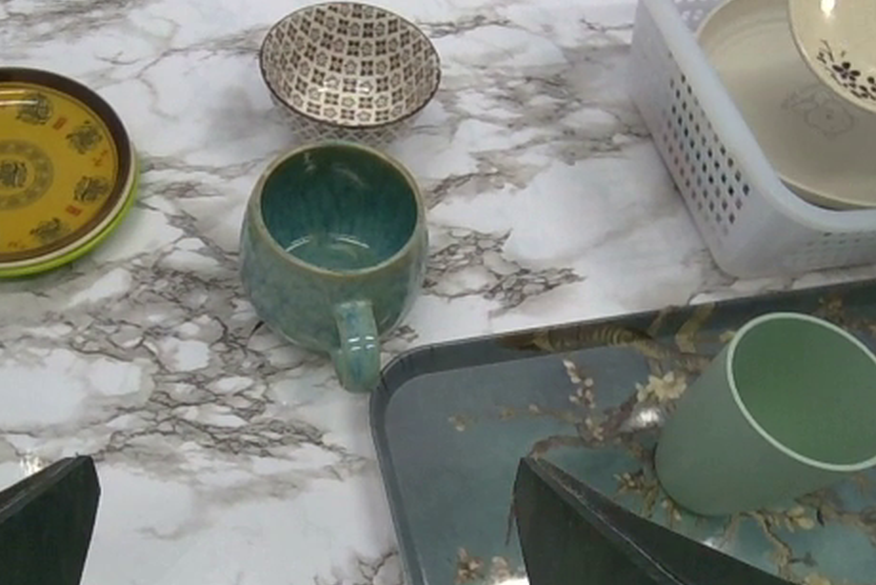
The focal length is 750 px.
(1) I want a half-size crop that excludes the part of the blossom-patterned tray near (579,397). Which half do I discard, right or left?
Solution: Right
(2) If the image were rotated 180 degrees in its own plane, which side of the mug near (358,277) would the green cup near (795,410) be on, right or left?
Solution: Left
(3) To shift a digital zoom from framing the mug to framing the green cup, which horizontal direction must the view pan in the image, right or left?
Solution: Right
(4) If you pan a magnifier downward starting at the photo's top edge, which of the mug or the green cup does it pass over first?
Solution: The mug
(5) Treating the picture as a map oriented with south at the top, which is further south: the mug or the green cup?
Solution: The mug
